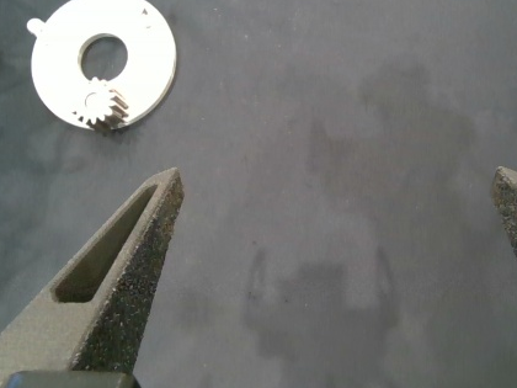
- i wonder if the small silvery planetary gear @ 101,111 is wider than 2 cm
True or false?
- True
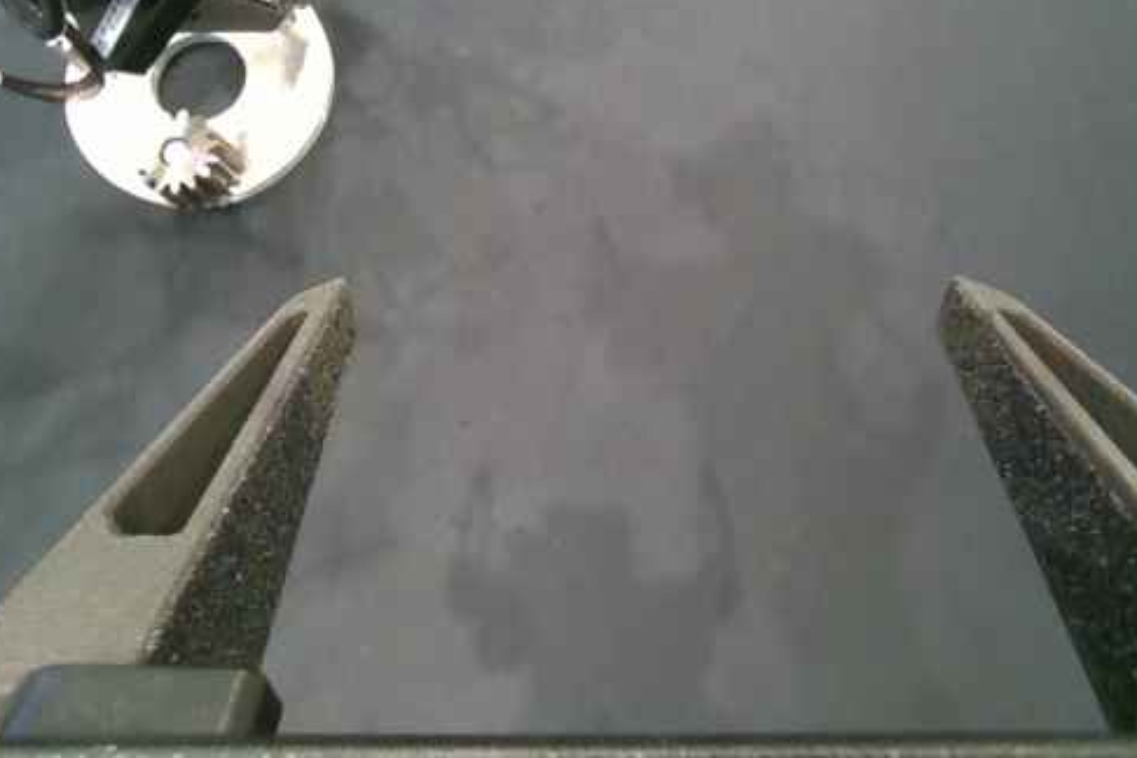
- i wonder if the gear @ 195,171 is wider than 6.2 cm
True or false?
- False
